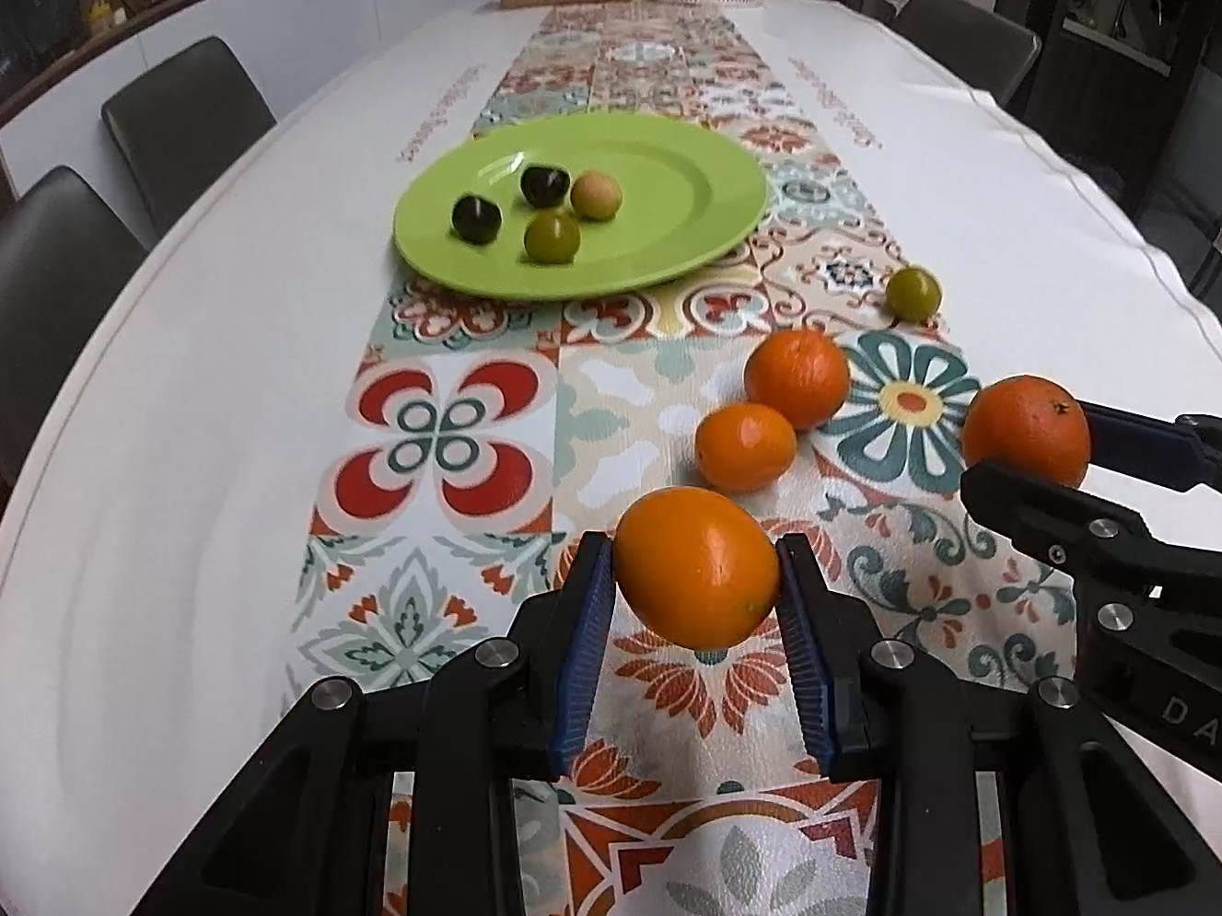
How wide is the smooth orange seen at x=697, y=570 from the gripper's point of view in centimetres? Digits only.

3.6

How far is the green fruit seen at x=553, y=237 from me, looking through this camera in centimetres? Digits only.

25.9

what is distance of the green plate to the camera
I need it in centimetres. Digits only.

32.8

